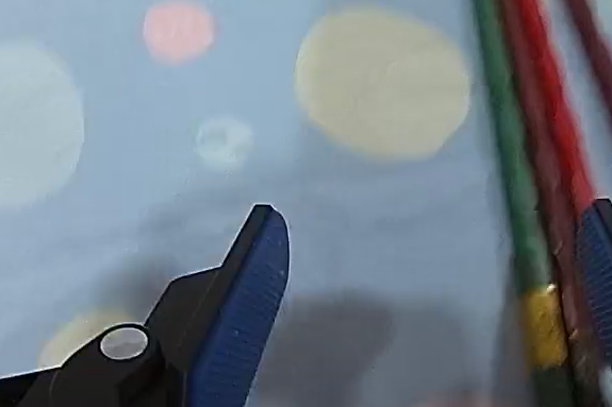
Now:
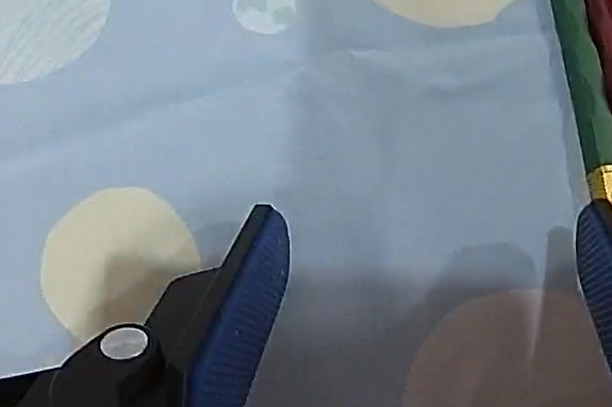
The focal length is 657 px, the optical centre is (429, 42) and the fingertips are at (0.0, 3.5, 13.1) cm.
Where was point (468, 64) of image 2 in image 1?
[414, 195]
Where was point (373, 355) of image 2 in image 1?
out of view
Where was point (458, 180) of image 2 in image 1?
[403, 301]
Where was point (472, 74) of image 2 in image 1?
[417, 205]
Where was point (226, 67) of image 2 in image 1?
[189, 199]
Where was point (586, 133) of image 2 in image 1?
[521, 258]
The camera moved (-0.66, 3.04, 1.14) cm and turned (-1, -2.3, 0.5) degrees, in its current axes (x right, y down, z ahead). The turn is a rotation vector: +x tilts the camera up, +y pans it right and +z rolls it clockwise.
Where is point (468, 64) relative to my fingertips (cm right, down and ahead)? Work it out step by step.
Match in image 1: (414, 195)
Lens distortion: small
Without the rotation = (414, 195) rotated by (1, 2.3, -0.5) degrees = (442, 183)
Disparity in y = 183 - 64 = 119 px
Pixels from centre = 183 - 42 = 141 px
Depth = (focal length × move down - pixels from centre × move ahead) / disparity = (657 × 3.04 - 141 × 1.14) / 119 = (1997.28 - 160.74) / 119 = 1836.54 / 119 = 15.4 cm
Right of the camera = (x - centre x) × depth / focal length = (468 - 429) × 15.4 / 657 = 0.9 cm
Down from the camera = (y - centre y) × depth / focal length = (64 - 42) × 15.4 / 657 = 0.5 cm
From the fingertips = (right, down, depth) - fingertips = (0.9, 0.5, 15.4) - (0.0, 3.5, 13.1) = (0.9, -3.0, 2.3) cm
Between the fingers? no
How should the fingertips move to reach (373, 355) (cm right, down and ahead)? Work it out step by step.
Match in image 1: out of view, so can't triangulate
Depth ≈ 11.8 cm
Right of the camera ≈ -1.1 cm
Down from the camera ≈ 6.1 cm
From the fingertips = (right, down, depth) - fingertips = (-1.1, 6.1, 11.8) - (0.0, 3.5, 13.1) = (-1.1, 2.6, -1.3) cm
Between the fingers? no
